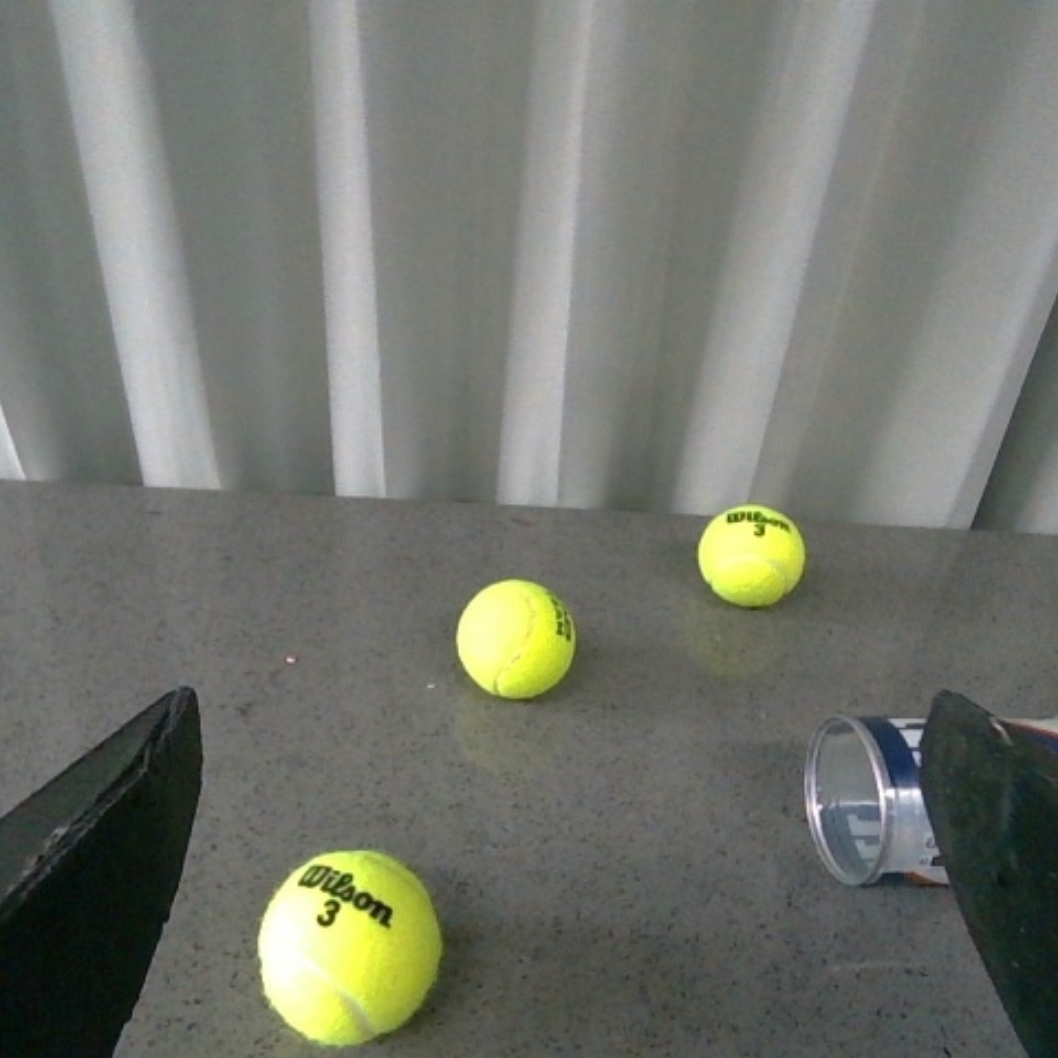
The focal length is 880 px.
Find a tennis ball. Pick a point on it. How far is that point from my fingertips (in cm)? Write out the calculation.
Where the fingertips would meet: pixel (550, 727), depth ≈ 10.2 cm
Tennis ball: pixel (349, 935), depth ≈ 30.8 cm
Forward = object depth − fingertip depth = 30.8 − 10.2 = 20.6 cm
Right of the fingertips ≈ -5.2 cm
Down from the fingertips ≈ 11.7 cm
Straight-line distance = √(forward² + right² + down²) = √(20.6² + (-5.2)² + 11.7²) = 24.3 cm
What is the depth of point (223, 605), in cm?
56.8
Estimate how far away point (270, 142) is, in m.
0.589
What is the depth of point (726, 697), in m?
0.519
